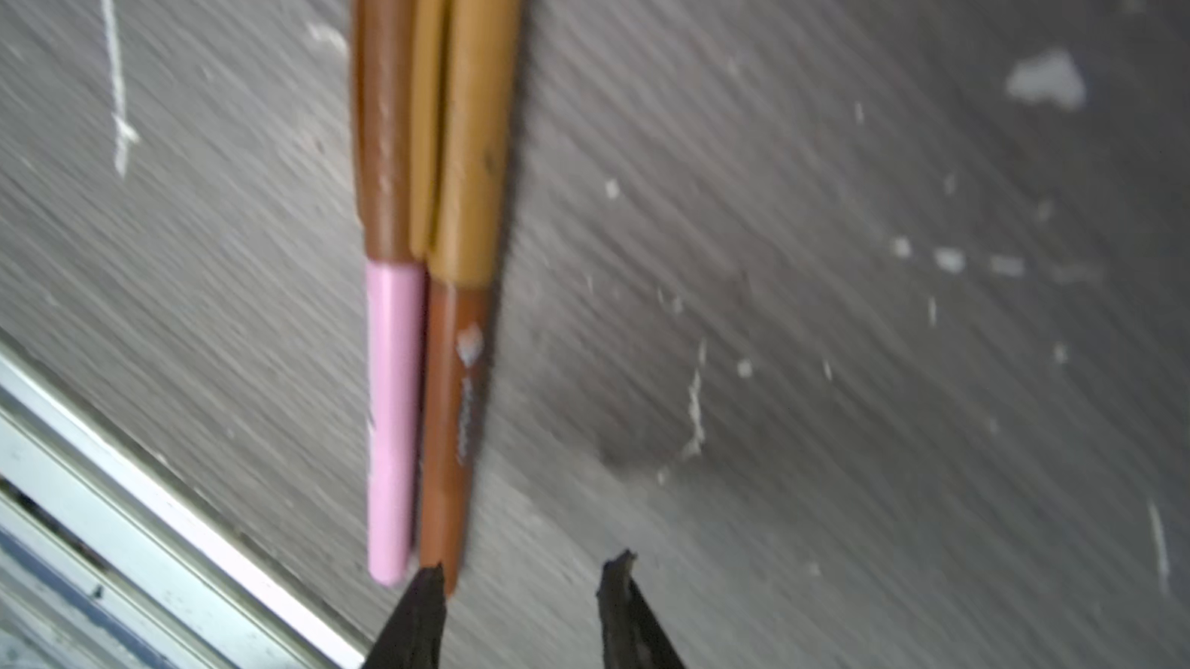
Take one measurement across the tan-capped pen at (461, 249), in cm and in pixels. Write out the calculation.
Physical size: about 1.6 cm
Edges: (412, 245), (496, 252)
Apparent size = sqrt((496 - 412)^2 + (252 - 245)^2) = 84 px
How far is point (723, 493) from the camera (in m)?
0.112
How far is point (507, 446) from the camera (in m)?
0.118
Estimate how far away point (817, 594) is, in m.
0.116
